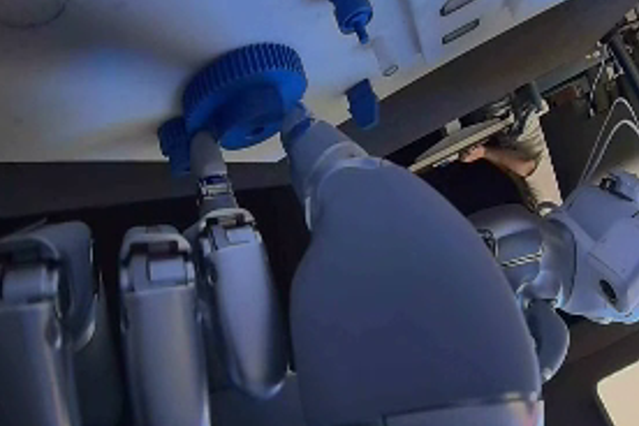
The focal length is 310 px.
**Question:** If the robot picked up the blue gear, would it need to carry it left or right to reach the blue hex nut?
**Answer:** right

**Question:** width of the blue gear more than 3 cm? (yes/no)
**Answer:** yes

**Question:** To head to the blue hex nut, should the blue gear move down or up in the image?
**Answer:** up

